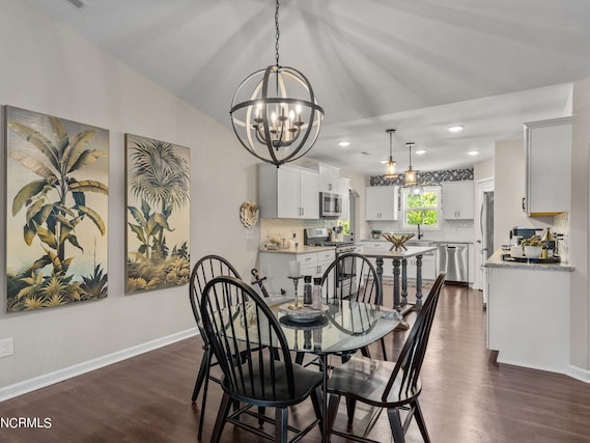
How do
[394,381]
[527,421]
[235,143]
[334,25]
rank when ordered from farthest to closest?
[235,143] > [334,25] > [527,421] > [394,381]

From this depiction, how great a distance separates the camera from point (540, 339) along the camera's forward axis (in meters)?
3.28

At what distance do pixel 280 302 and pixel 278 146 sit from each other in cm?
127

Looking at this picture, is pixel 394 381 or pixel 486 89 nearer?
pixel 394 381

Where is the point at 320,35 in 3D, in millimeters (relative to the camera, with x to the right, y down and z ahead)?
(214, -1539, 3044)

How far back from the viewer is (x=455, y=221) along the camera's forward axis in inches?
313

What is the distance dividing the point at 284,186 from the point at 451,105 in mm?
2442

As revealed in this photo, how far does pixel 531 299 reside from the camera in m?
3.32

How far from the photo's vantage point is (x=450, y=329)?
438cm

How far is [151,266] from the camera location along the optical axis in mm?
3766

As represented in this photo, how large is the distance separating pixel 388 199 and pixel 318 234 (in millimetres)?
2495

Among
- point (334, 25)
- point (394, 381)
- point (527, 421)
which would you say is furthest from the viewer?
point (334, 25)

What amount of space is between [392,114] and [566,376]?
9.76 feet

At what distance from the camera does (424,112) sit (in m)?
4.11

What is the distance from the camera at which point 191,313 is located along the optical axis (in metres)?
4.29

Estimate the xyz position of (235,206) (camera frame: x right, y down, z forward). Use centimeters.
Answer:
(-79, -20, 491)

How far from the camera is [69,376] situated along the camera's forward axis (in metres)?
3.10

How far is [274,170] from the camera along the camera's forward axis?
5.22 m

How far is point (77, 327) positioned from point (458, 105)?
14.0 feet

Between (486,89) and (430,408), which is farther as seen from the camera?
(486,89)

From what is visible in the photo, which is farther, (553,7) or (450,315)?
(450,315)

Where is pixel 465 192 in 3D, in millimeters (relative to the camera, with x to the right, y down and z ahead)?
(3524, -602, 7652)

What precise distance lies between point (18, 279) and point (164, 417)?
1540 mm
